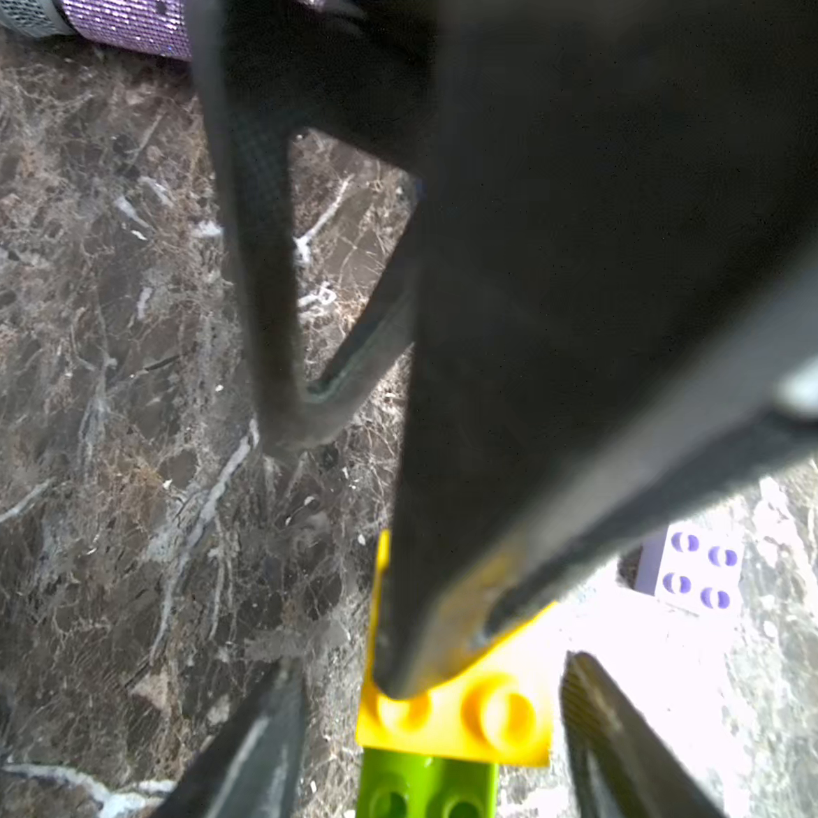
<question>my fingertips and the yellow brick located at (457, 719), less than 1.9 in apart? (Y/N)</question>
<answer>Y</answer>
